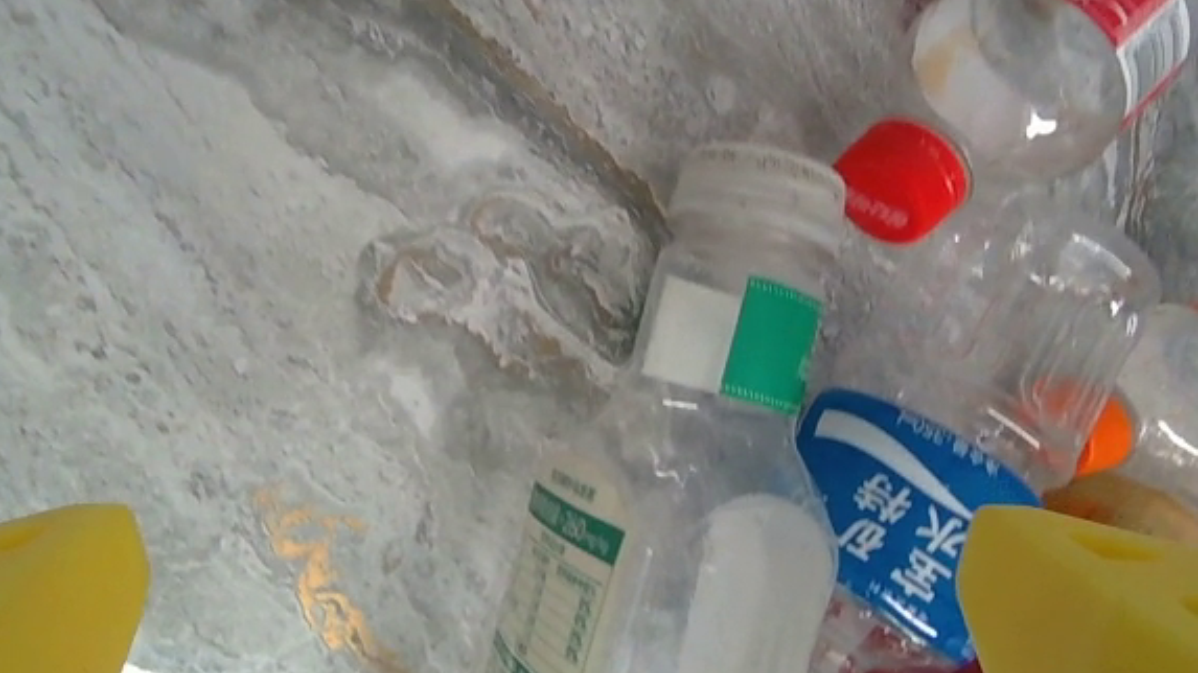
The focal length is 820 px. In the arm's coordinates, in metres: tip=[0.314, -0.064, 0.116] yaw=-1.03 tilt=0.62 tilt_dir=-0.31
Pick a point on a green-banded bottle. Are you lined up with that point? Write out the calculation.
Green-banded bottle: at (728, 347)
Going straight down, the gripper lands at: (334, 378)
Error right in the image ≈ 0.075 m
Error up in the image ≈ 0.008 m
Image right, in the arm's axes = (cos(yaw), sin(yaw)) = (cos(-1.03), sin(-1.03)) = (0.515, -0.857)
Image up, in the arm's axes = (-sin(yaw), cos(yaw)) = (0.857, 0.515)
Move = error right · image right + error up · image up = 0.075 · (0.515, -0.857) + 0.008 · (0.857, 0.515) = (0.045, -0.060) m
New position = tip + move = (0.314, -0.064) + (0.045, -0.060) = (0.359, -0.124) m
Length of the move = √(0.045² + (-0.060)²) = 0.075 m
Lined up (within 0.02 m)? 0.075 ≥ 0.02, so no
